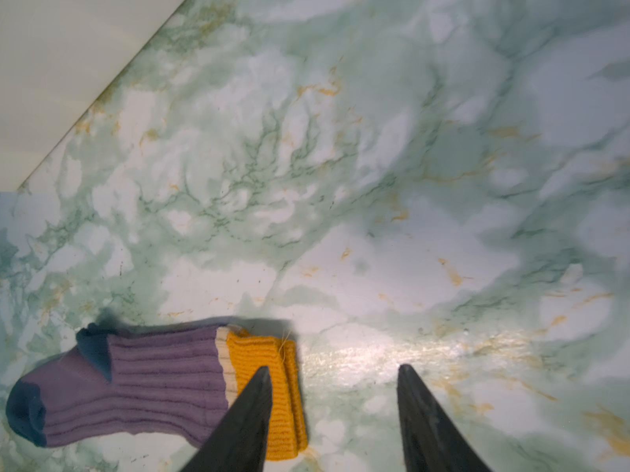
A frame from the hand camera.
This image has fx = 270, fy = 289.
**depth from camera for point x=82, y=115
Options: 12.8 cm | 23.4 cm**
23.4 cm

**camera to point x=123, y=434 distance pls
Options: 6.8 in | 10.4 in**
10.4 in

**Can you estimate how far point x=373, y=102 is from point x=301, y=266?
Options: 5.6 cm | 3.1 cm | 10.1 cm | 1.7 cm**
10.1 cm

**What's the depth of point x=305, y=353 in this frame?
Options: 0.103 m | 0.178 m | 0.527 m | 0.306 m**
0.178 m

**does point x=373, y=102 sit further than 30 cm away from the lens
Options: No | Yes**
No

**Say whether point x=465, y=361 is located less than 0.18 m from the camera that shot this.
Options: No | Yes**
Yes

